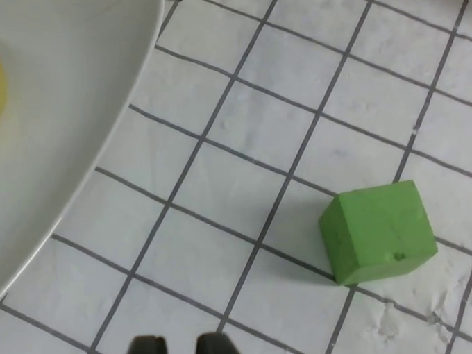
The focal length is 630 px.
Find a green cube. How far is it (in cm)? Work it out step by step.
Pixel: (375, 228)
Edges: (325, 245), (428, 220)
Apparent size = √((428 - 325)² + (245 - 220)²) = 106 px
Real size ≈ 4.5 cm
Distance from the camera = focal length · real size / apparent size = 630 · 4.5 / 106 = 26.7 cm
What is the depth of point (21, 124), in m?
0.318
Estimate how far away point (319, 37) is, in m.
0.344
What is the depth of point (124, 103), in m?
0.303
